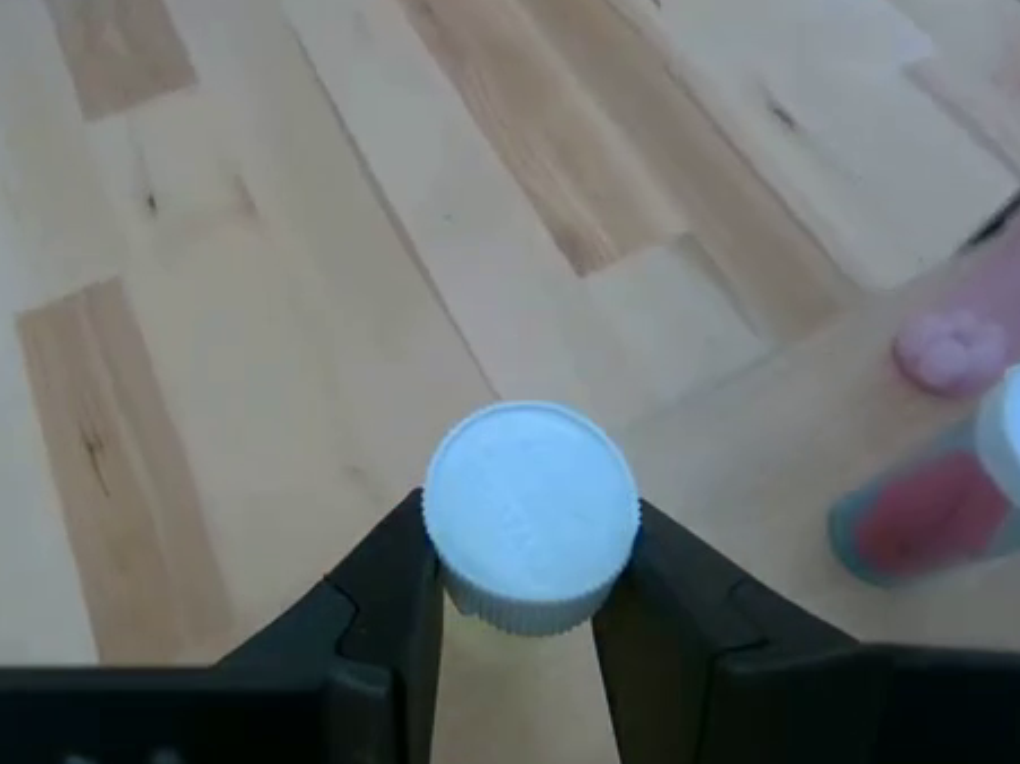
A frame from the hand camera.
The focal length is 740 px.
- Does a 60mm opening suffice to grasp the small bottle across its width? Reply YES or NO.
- YES.
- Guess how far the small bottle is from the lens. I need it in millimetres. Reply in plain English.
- Looks like 85mm.
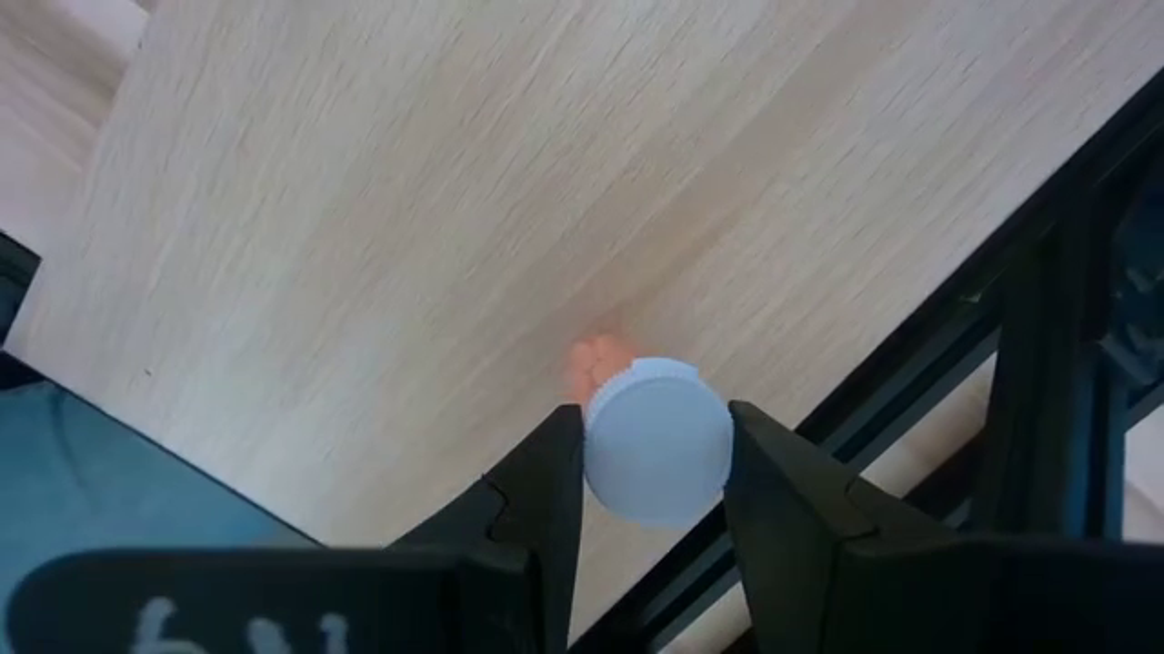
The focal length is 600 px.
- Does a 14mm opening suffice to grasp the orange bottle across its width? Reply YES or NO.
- NO.
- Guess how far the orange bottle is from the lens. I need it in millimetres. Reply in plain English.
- Looks like 99mm.
